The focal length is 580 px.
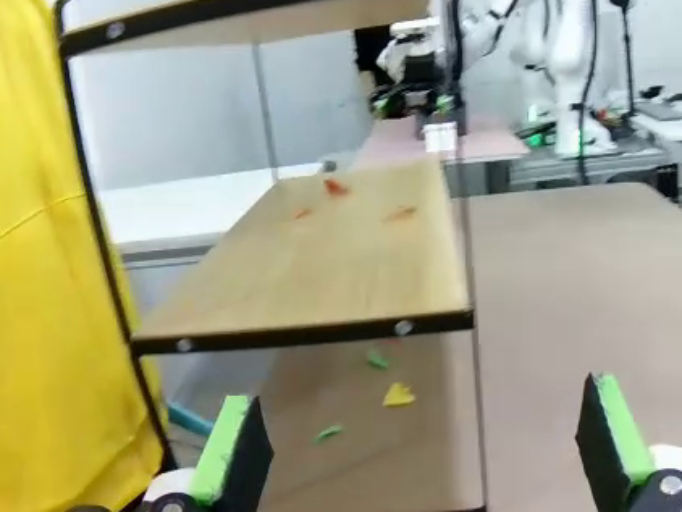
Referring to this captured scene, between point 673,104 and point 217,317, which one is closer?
point 217,317

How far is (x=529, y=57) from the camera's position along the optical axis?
2497 millimetres

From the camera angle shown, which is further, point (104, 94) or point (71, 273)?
point (104, 94)

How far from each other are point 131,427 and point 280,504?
26.8 cm

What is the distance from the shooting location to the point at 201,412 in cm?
56.2

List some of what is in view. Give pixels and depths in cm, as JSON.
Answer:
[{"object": "shelf", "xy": [312, 257], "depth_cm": 41.4}]

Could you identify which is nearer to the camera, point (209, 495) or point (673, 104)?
point (209, 495)

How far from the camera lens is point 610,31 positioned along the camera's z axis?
2633 mm

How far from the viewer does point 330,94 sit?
3.509m

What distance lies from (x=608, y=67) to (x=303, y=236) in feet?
9.216

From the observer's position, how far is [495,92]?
10.956 feet

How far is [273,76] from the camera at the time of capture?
3505 millimetres

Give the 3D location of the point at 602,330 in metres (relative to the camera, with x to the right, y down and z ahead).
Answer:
(0.263, 0.077, 0.547)

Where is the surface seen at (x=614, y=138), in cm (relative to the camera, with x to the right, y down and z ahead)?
(102.8, -44.6, 199.9)

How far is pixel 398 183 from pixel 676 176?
168.8 centimetres

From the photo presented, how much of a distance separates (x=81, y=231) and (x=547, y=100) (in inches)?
93.59

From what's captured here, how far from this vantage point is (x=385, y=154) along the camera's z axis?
203.5cm

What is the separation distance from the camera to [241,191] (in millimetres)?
1507
